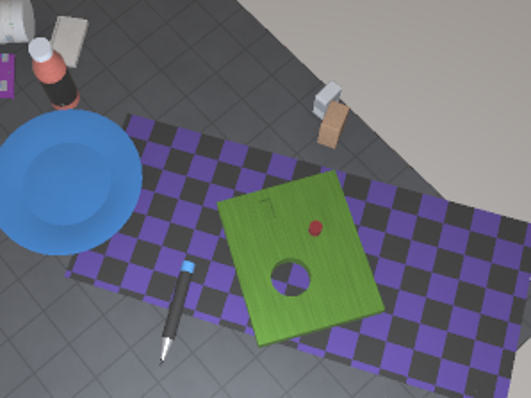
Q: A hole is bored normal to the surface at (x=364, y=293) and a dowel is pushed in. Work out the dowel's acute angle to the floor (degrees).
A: 90 deg
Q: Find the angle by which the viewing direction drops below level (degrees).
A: 70 deg
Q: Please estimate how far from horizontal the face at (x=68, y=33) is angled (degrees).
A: 0 deg
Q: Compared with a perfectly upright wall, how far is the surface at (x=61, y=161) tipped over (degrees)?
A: 90 deg
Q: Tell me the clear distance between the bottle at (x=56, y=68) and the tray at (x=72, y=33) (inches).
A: 1.2 in
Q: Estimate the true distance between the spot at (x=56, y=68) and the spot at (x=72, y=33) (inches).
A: 6.4 in
